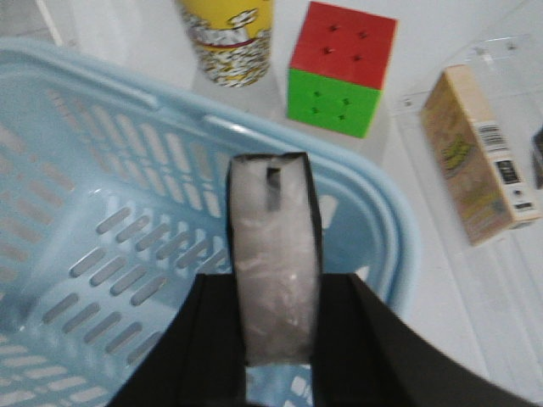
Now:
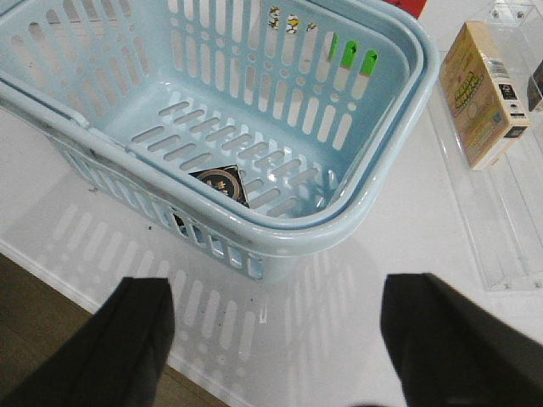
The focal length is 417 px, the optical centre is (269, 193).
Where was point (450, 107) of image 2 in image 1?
[439, 164]
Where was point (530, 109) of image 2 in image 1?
[539, 186]
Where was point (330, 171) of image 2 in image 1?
hidden
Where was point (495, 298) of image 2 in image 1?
out of view
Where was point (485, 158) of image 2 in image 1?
[487, 241]
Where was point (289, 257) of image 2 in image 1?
out of view
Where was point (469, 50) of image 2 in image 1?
[454, 108]
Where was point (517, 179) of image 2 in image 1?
[527, 249]
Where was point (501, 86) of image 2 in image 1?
[498, 164]
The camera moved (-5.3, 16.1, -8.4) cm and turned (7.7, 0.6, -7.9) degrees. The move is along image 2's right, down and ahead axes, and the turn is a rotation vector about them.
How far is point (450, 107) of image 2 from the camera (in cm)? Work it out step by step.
In image 1: (439, 164)
Lens distortion: small
Without the rotation = (439, 164) rotated by (-7.7, -0.6, 7.9) degrees = (433, 243)
Parallax in y = 243 - 107 = 136 px
Pixels from centre = 243 - 193 = 50 px
Depth = (focal length × move down - pixels from centre × move ahead) / parallax = (417 × 16.1 - 50 × (-8.4)) / 136 = (6713.7 - (-420)) / 136 = 7133.7 / 136 = 52.5 cm
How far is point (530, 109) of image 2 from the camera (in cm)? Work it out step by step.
In image 1: (539, 186)
Lens distortion: small
Without the rotation = (539, 186) rotated by (-7.7, -0.6, 7.9) degrees = (531, 279)
Parallax in y = 279 - 109 = 170 px
Pixels from centre = 279 - 193 = 86 px
Depth = (focal length × move down - pixels from centre × move ahead) / parallax = (417 × 16.1 - 86 × (-8.4)) / 170 = (6713.7 - (-722.4)) / 170 = 7436.1 / 170 = 43.7 cm
